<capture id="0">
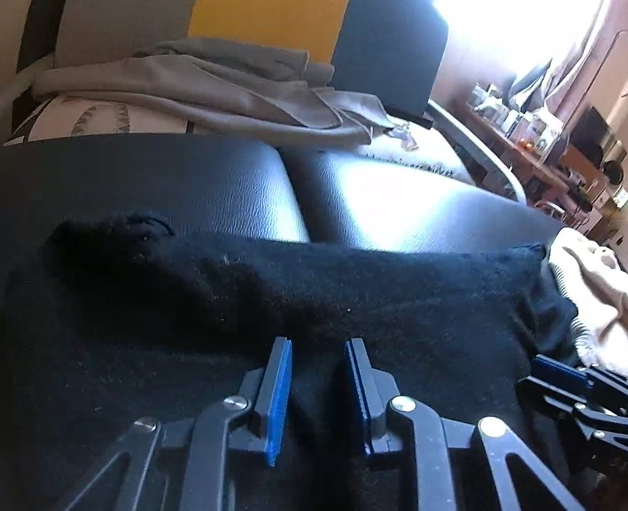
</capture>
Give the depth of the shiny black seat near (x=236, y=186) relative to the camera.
Around 22.2 centimetres
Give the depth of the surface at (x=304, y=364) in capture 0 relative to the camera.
Around 12.0 centimetres
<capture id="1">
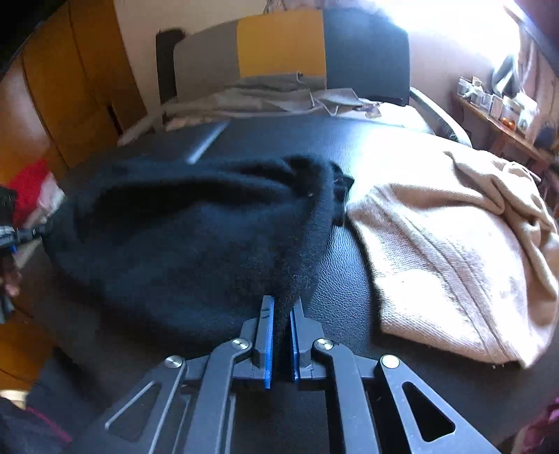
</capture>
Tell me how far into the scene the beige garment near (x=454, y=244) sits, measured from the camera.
Around 15.3 centimetres
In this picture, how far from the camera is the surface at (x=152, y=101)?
Around 109.2 centimetres
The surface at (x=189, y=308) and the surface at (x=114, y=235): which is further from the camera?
The surface at (x=114, y=235)
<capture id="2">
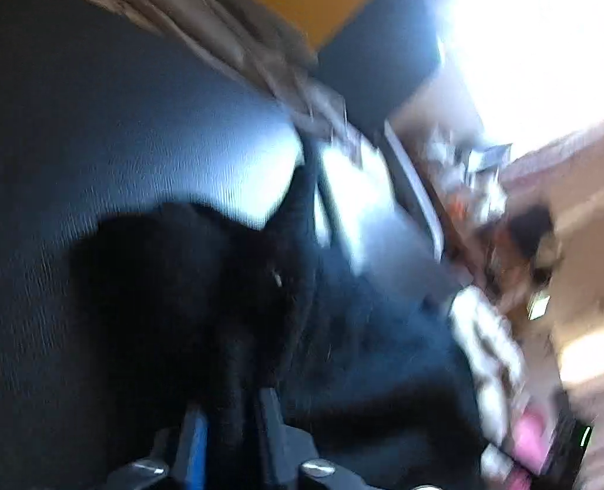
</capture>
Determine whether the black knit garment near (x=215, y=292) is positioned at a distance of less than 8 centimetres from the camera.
No
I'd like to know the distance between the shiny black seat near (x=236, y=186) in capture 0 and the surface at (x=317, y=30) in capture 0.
Around 65.4 centimetres
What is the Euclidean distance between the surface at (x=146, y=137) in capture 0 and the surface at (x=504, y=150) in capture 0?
Around 126.5 centimetres
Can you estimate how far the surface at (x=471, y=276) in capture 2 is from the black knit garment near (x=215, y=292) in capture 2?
Around 180.6 centimetres
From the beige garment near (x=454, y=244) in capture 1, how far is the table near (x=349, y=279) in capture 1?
Around 11.3 centimetres
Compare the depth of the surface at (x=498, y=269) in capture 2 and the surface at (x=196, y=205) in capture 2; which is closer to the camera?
The surface at (x=196, y=205) in capture 2
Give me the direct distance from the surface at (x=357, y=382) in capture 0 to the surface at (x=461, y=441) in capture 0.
Around 4.0 centimetres
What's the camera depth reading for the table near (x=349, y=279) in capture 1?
Around 17.7 centimetres
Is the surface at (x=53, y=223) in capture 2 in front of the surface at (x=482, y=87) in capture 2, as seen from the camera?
Yes
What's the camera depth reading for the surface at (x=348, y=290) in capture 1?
Around 17.3 centimetres
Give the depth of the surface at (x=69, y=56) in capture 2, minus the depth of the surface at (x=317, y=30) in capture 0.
-42.6 centimetres
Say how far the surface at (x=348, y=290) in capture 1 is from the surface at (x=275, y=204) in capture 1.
Around 10.0 centimetres
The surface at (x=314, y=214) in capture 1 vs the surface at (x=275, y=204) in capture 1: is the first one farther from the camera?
No
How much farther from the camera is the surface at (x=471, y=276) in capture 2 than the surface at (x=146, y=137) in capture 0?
146.1 centimetres
